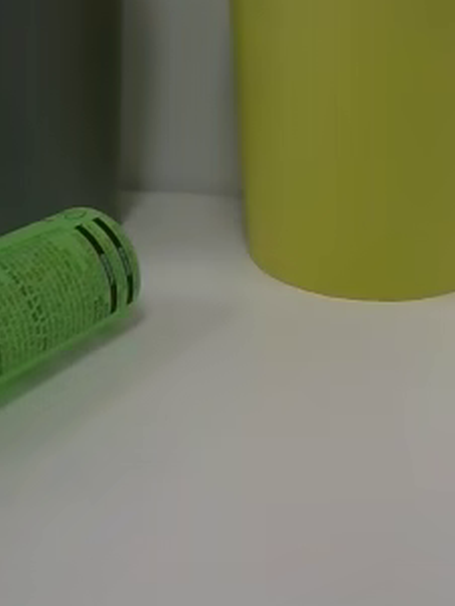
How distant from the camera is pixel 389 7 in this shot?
39.1 cm

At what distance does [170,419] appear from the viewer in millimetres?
359

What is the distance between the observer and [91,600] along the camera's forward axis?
10.18 inches

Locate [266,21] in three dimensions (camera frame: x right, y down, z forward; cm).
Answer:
(2.0, -14.2, 42.7)

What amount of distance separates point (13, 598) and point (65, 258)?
175mm

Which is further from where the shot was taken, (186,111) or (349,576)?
(186,111)

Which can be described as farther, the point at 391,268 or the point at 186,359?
the point at 391,268

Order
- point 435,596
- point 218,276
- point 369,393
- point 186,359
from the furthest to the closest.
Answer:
point 218,276, point 186,359, point 369,393, point 435,596

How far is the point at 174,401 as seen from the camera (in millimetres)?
373

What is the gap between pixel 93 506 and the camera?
0.304m

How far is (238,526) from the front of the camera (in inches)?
11.53

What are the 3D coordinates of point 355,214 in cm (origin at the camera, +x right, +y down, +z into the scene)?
(7.1, -4.8, 44.7)

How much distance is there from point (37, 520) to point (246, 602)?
3.56 inches

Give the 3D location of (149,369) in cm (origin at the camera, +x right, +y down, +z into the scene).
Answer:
(-3.9, 3.4, 40.0)

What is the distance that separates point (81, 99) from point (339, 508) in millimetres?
306

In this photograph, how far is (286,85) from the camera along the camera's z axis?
1.420 feet

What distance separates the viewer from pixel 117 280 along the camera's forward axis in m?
0.407

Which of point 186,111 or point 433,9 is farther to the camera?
point 186,111

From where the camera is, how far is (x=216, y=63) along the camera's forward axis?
0.599 m

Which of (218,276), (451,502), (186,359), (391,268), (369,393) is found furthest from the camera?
(218,276)

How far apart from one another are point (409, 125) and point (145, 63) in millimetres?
257

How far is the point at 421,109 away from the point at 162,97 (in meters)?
0.256

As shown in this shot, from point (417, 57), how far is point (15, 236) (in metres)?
0.213
